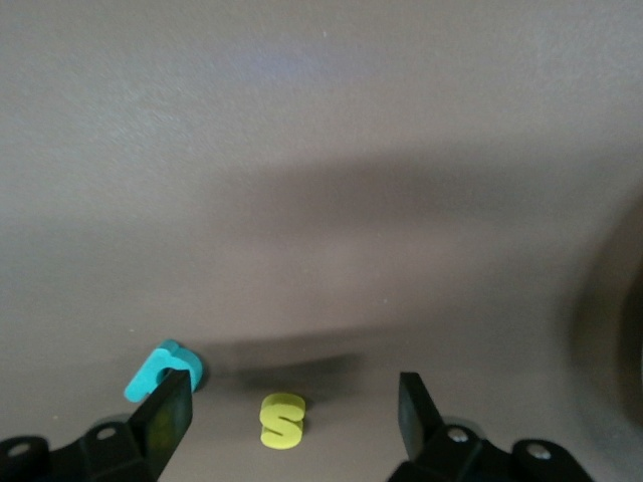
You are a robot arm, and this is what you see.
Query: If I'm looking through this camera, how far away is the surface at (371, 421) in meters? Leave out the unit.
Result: 0.184
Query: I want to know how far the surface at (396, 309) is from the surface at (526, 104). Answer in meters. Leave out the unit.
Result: 0.099
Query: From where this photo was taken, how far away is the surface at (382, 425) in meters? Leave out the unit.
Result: 0.185
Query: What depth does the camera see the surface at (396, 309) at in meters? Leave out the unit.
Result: 0.171
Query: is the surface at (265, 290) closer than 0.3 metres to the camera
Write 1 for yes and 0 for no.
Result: 1
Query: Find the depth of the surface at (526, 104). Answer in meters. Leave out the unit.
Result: 0.152
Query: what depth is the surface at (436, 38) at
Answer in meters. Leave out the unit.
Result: 0.147
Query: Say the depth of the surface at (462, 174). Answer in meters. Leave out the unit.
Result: 0.158
